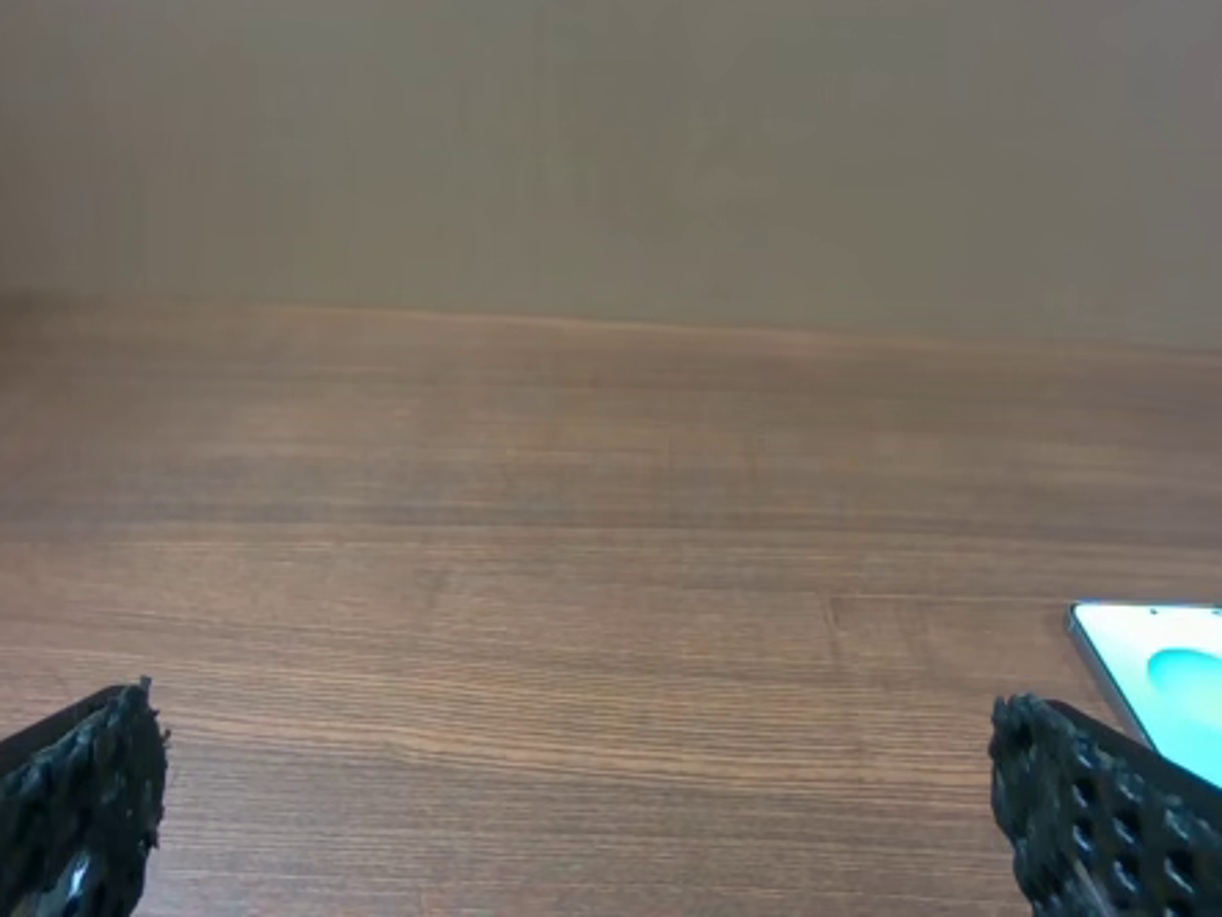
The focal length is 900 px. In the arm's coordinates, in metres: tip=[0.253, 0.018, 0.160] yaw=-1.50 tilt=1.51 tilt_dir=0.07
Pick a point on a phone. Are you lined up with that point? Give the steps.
Phone: at (1190, 673)
Going straight down, the gripper lands: below the picture
Offset right in the picture ≈ 0.232 m
Offset up in the picture ≈ 0.183 m
Picture right, in the arm's axes = (cos(yaw), sin(yaw)) = (cos(-1.50), sin(-1.50)) = (0.071, -0.997)
Picture up, in the arm's axes = (-sin(yaw), cos(yaw)) = (0.997, 0.071)
Move = offset right × picture right + offset up × picture up = 0.232 × (0.071, -0.997) + 0.183 × (0.997, 0.071) = (0.199, -0.218) m
Goal = tip + move = (0.253, 0.018) + (0.199, -0.218) = (0.452, -0.200) m
Distance to move = √(0.199² + (-0.218)²) = 0.295 m
Lined up (within 0.02 m)? 0.295 ≥ 0.02, so no
